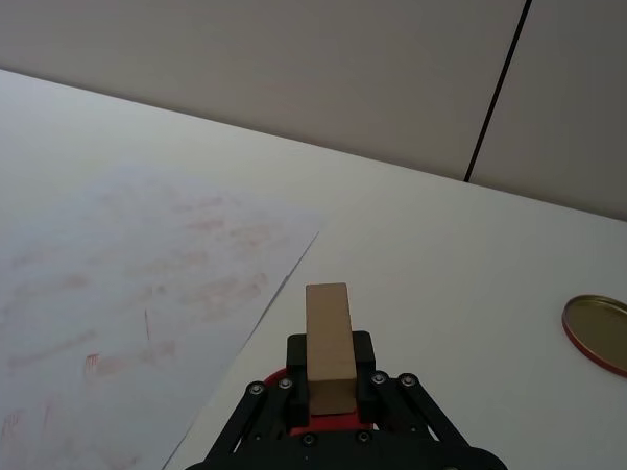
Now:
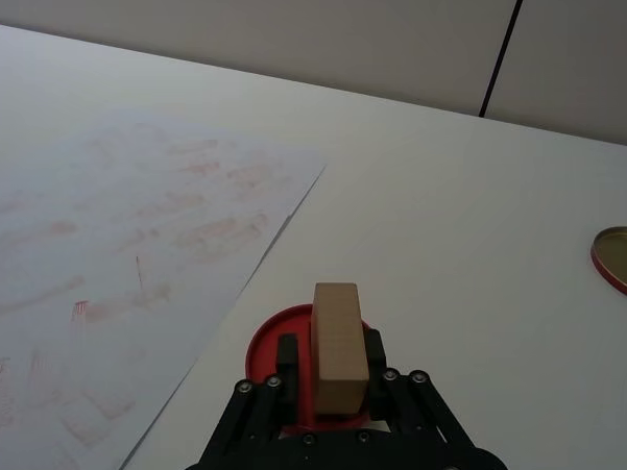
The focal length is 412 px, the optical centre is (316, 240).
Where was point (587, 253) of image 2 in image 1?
[559, 320]
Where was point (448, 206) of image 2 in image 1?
[433, 270]
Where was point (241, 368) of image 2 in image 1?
hidden
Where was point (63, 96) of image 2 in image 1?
[78, 149]
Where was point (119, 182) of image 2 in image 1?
[129, 237]
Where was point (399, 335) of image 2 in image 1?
hidden
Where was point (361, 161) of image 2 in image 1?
[354, 222]
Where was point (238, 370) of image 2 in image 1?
hidden
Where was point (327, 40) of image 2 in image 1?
[326, 106]
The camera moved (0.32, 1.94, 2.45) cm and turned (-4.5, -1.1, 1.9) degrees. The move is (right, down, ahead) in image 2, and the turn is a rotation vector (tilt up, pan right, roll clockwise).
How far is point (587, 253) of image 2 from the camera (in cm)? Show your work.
Same point in image 1: (559, 320)
Lens distortion: small
Corrected for the turn = (559, 320) rotated by (4.5, 1.1, -1.9) degrees = (569, 279)
Parallax in y = 279 − 253 = 26 px
Pixels from centre = 279 − 240 = 39 px
Depth = (focal length × move down − pixels from centre × move ahead) / parallax = (412 × 1.94 − 39 × 2.45) / 26 = (799.28 − 95.55) / 26 = 703.73 / 26 = 27.1 cm
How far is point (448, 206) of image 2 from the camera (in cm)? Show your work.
Same point in image 1: (433, 270)
Lens distortion: small
Corrected for the turn = (433, 270) rotated by (4.5, 1.1, -1.9) degrees = (442, 234)
Parallax in y = 234 − 206 = 28 px
Pixels from centre = 234 − 240 = -6 px
Depth = (focal length × move down − pixels from centre × move ahead) / parallax = (412 × 1.94 − (-6) × 2.45) / 28 = (799.28 − (-14.7)) / 28 = 813.98 / 28 = 29.1 cm
